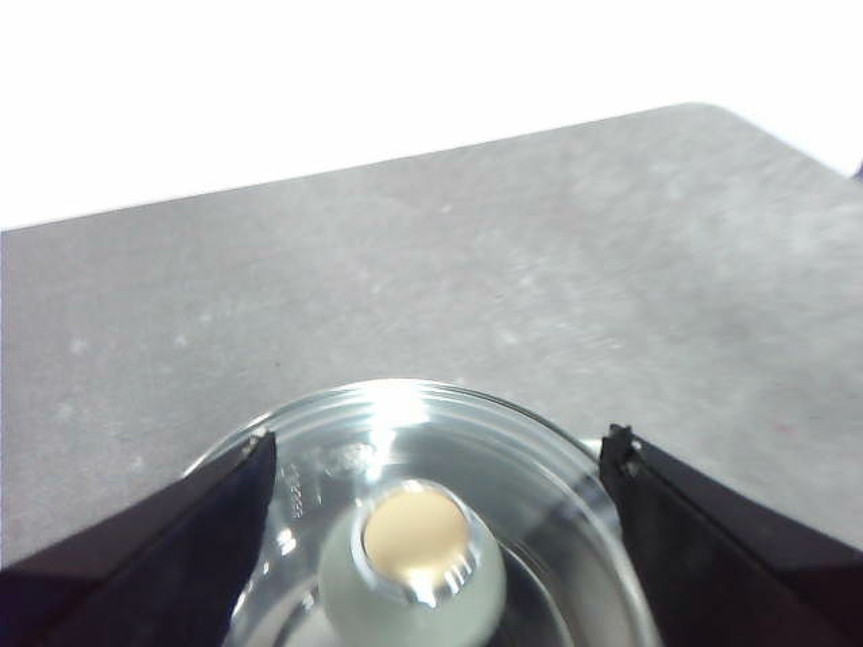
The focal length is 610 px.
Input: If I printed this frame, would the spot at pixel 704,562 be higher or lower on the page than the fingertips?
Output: lower
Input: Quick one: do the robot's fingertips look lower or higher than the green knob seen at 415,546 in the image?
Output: higher
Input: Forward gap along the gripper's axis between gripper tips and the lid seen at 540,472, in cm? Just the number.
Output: 16.0
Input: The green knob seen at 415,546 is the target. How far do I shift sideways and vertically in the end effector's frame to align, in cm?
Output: 0.9 to the left / 7.3 down
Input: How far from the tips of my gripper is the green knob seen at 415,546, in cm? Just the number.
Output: 9.2
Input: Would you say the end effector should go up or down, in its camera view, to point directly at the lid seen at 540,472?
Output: down
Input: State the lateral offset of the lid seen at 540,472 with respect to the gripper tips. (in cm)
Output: 5.2 to the right
